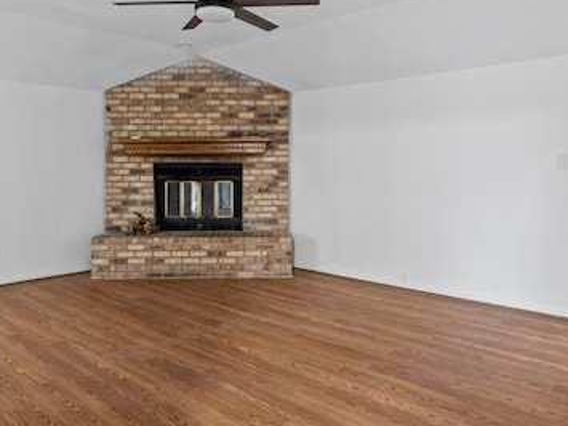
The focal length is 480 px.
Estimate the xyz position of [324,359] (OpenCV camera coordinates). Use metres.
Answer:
(0.26, 0.97, 3.30)

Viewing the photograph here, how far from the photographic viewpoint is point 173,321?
13.4 ft

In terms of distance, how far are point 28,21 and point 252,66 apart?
2.43m

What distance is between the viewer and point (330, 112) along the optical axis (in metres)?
5.78

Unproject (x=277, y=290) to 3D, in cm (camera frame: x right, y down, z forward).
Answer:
(-7, 80, 511)

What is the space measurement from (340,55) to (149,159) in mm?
2735

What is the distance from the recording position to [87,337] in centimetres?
367

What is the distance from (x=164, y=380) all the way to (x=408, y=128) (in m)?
3.58

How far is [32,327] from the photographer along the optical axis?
3863 mm

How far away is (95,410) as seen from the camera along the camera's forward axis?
2574mm

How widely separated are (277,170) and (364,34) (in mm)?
2228

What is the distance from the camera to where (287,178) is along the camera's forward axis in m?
6.15

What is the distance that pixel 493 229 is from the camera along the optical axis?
465cm

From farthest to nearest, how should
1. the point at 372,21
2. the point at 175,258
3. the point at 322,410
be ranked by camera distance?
the point at 175,258 > the point at 372,21 > the point at 322,410

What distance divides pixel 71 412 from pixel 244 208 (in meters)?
3.78

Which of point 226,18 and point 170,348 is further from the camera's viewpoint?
point 170,348

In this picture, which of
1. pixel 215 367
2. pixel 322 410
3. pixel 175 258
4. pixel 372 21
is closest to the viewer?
pixel 322 410

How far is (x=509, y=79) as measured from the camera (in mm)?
4416

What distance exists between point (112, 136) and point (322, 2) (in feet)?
11.3

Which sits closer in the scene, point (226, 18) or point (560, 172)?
point (226, 18)

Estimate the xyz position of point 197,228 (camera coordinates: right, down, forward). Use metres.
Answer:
(-1.11, 0.18, 6.10)

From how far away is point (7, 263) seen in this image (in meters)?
5.29

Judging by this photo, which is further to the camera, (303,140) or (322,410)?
(303,140)
